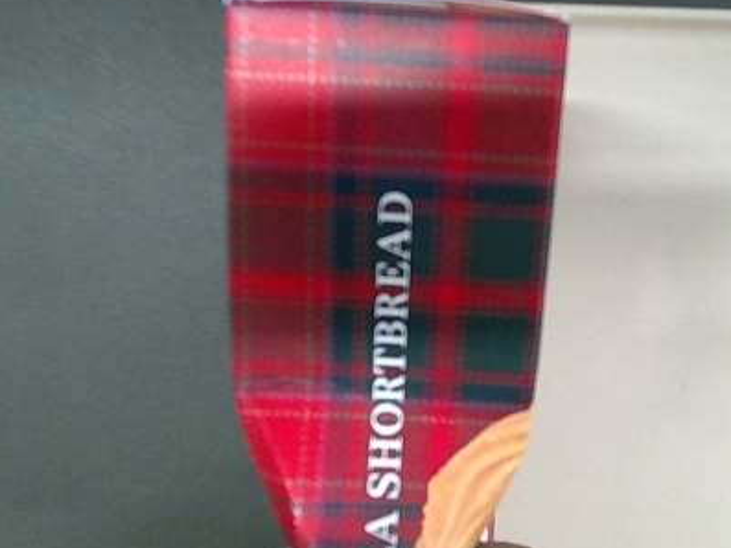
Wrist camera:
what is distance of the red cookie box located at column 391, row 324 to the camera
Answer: Approximately 8.5 cm.
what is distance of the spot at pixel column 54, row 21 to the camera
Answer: Approximately 25.7 cm.
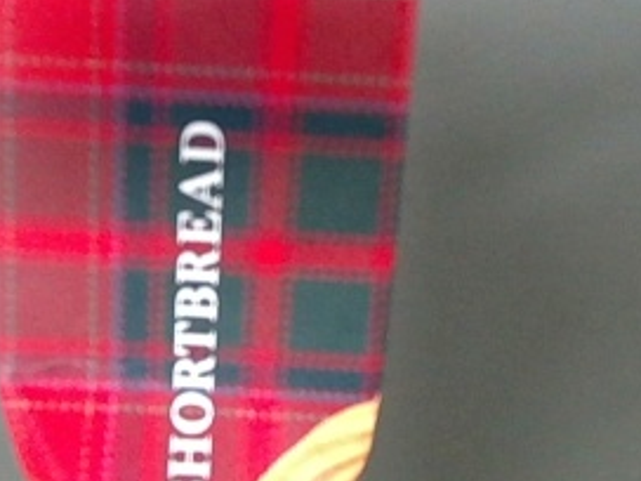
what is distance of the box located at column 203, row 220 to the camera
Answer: Approximately 8.4 cm.
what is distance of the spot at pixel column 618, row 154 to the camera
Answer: Approximately 34.7 cm.
